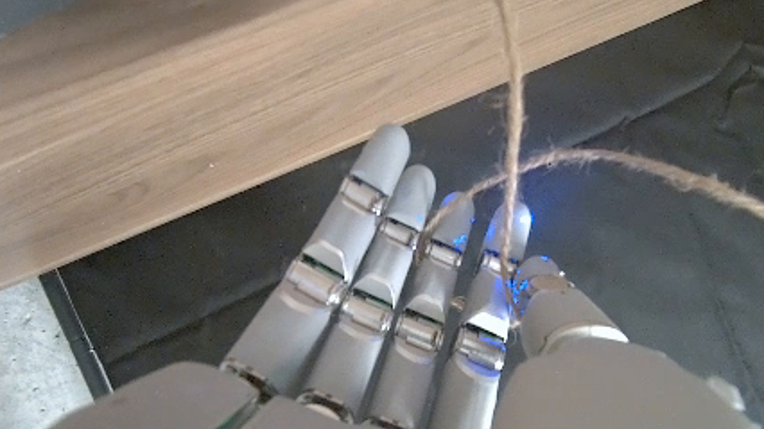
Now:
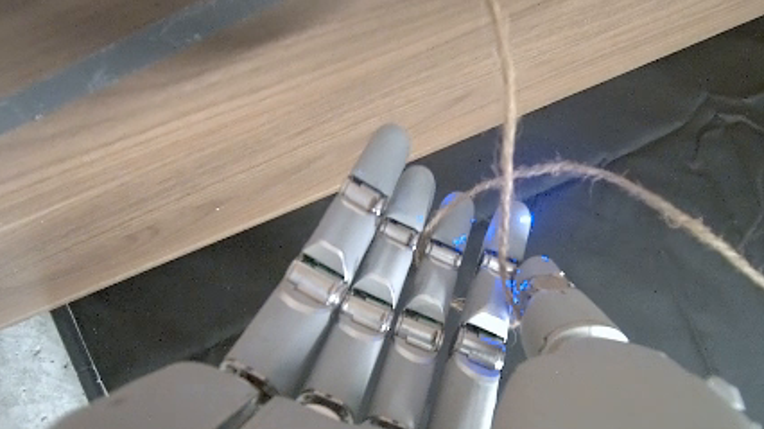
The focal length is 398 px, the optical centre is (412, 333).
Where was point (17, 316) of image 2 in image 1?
[3, 281]
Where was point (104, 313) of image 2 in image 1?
[96, 280]
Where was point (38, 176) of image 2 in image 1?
[9, 114]
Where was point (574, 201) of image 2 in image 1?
[593, 163]
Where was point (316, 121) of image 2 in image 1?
[317, 61]
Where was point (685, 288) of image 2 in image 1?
[709, 256]
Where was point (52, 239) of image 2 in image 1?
[33, 193]
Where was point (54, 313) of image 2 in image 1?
[43, 278]
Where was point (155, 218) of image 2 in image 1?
[144, 172]
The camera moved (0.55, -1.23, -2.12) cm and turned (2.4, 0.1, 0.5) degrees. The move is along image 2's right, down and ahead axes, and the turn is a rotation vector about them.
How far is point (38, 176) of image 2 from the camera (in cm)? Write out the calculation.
Same point in image 1: (9, 114)
Lens distortion: small, but non-square pixels can throw off triangulation
Depth: about 25.7 cm
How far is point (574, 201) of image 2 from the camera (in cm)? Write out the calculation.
Same point in image 1: (593, 163)
Lens distortion: small, but non-square pixels can throw off triangulation
Depth: about 43.3 cm
